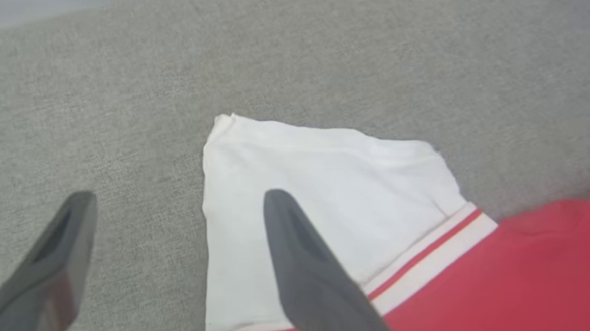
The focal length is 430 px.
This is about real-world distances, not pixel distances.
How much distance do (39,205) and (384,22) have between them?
0.884 feet

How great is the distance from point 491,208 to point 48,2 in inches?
17.94

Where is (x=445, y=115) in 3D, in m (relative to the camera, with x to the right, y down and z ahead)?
(0.096, -0.033, 0.303)

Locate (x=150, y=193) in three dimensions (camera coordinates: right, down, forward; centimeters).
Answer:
(-8.2, 1.6, 23.4)

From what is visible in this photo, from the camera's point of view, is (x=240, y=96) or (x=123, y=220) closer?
(x=123, y=220)

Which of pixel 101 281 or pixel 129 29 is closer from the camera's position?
pixel 101 281

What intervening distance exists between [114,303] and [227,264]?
0.208 ft

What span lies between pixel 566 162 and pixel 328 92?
0.514 feet

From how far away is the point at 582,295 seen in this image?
271 millimetres

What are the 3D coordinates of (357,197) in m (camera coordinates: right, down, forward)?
(0.035, 0.018, 0.255)

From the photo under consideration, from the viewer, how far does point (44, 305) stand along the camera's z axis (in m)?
0.066

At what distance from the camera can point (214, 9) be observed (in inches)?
12.15

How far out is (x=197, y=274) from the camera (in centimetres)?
22.1

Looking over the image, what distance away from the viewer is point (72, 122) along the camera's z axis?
0.798ft

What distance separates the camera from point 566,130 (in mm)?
320

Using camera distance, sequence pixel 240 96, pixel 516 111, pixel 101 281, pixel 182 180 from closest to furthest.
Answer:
pixel 101 281 → pixel 182 180 → pixel 240 96 → pixel 516 111

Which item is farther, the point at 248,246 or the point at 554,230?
the point at 554,230

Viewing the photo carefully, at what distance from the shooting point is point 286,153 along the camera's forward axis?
0.258 metres

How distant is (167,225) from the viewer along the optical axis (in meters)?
0.228

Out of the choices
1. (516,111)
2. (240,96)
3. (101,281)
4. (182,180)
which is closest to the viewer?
(101,281)

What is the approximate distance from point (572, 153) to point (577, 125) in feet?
0.078

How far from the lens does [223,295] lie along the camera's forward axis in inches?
8.65

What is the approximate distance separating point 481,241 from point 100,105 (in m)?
0.242
